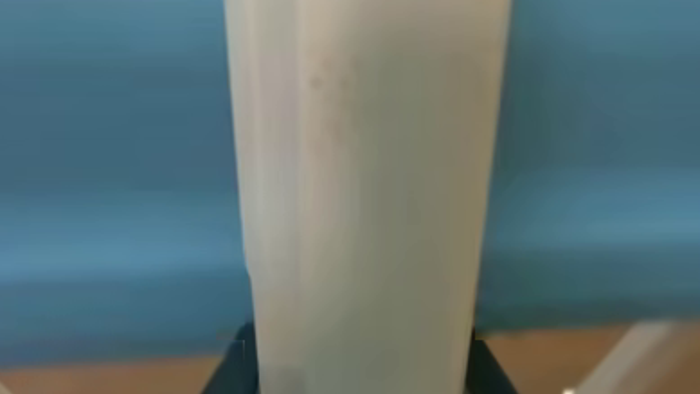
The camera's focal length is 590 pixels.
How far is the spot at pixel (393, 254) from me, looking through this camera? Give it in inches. 2.5 in or so.
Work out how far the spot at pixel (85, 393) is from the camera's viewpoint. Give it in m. 0.339 m.
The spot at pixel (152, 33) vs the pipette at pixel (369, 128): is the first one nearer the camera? no
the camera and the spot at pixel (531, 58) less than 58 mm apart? no
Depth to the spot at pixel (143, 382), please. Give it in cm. It's about 34.5 cm away.
